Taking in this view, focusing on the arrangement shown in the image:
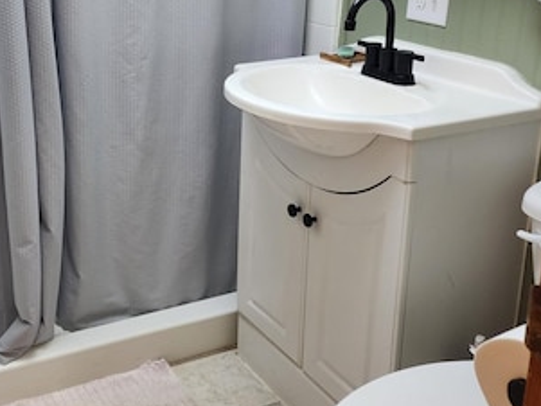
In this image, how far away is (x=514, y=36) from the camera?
167cm

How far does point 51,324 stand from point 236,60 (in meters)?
0.88

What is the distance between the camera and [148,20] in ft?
6.05

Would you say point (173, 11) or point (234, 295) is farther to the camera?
point (234, 295)

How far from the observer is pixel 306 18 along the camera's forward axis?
7.08ft

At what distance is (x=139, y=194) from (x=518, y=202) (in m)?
0.94

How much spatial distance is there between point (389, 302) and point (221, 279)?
792 mm

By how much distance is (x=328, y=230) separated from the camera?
1699 mm

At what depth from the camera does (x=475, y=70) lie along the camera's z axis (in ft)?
5.65

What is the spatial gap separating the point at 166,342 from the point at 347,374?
0.56 m

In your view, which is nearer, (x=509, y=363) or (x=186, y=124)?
(x=509, y=363)

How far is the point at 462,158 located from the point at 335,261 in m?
0.36

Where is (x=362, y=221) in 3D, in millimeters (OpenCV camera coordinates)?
(186, 36, 1617)

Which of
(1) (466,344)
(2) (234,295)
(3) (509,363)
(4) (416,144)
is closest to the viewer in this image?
(3) (509,363)

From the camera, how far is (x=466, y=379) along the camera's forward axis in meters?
1.39

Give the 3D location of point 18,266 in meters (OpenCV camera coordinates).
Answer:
(-0.63, 0.16, 1.83)

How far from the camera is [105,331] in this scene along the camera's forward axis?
2.03 m

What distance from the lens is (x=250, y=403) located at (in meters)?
1.99

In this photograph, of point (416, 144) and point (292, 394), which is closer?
point (416, 144)

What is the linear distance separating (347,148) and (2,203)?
88 centimetres

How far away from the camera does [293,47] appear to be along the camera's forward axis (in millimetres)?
2161

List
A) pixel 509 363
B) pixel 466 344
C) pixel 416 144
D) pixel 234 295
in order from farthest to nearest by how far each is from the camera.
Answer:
pixel 234 295 → pixel 466 344 → pixel 416 144 → pixel 509 363

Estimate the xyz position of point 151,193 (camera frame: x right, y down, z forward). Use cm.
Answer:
(-33, -3, 204)
